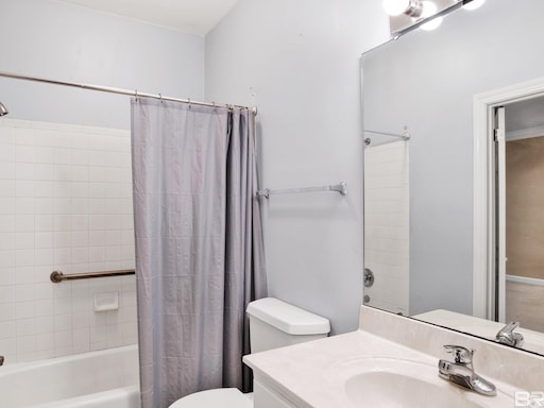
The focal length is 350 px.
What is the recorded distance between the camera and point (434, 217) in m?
1.14

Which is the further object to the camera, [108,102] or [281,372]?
[108,102]

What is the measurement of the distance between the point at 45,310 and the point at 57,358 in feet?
1.01

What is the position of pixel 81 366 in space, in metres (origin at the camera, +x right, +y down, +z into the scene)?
(-1.19, 1.01, 2.05)

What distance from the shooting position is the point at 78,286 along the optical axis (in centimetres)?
215

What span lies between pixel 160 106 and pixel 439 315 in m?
1.44

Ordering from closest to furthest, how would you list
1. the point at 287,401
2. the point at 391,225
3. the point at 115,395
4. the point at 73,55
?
the point at 287,401 → the point at 391,225 → the point at 115,395 → the point at 73,55

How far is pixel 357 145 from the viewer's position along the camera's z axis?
1.37 m

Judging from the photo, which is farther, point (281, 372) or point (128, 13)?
point (128, 13)

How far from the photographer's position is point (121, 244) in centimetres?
230

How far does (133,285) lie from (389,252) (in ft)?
5.91

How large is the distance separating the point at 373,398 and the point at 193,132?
1363 mm

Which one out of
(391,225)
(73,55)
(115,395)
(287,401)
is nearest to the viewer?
(287,401)

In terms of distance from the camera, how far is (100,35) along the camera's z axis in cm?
228

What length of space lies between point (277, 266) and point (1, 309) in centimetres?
165

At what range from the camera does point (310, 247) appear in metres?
1.59

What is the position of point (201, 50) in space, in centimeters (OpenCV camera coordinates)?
(-55, -119, 268)

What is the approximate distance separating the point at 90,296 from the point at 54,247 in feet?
1.31

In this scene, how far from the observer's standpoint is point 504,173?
0.96 meters

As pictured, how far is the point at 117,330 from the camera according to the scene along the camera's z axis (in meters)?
2.26

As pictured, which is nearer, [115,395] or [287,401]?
[287,401]

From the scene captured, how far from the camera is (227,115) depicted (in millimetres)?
1842

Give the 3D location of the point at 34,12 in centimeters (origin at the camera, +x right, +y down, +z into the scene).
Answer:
(-148, -119, 207)
